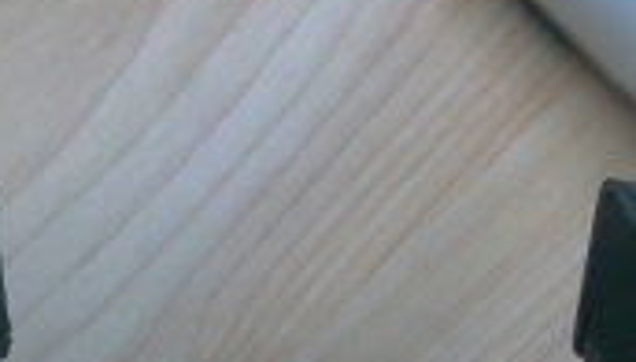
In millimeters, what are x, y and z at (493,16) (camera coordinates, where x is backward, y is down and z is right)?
(-178, -35, 37)

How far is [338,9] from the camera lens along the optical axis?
17.5 centimetres

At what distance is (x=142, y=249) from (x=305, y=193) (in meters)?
0.033

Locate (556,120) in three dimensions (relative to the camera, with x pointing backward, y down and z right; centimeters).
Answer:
(-16.8, -1.2, 4.7)

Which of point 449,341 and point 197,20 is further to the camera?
point 197,20

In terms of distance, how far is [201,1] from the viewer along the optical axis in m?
0.172

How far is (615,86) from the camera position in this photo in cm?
17.3

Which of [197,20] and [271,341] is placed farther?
[197,20]

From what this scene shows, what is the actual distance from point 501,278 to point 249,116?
5.7 centimetres

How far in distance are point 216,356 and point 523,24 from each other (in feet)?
0.317

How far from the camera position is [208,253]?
147 millimetres

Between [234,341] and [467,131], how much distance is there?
0.063 m

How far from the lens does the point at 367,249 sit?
0.495 feet

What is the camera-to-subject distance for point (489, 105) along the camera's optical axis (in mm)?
168

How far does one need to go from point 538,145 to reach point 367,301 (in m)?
0.048

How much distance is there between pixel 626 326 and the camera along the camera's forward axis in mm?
96

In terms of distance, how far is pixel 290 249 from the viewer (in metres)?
0.149

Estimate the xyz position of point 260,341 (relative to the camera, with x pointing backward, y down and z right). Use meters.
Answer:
(-0.141, 0.029, -0.010)

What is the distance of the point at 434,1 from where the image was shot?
0.178 metres
